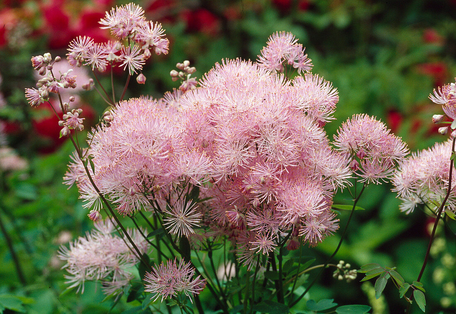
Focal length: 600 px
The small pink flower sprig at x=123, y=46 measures 51 millimetres across.
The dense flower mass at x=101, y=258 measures 51 millimetres across.
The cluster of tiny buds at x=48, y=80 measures 28 millimetres across.
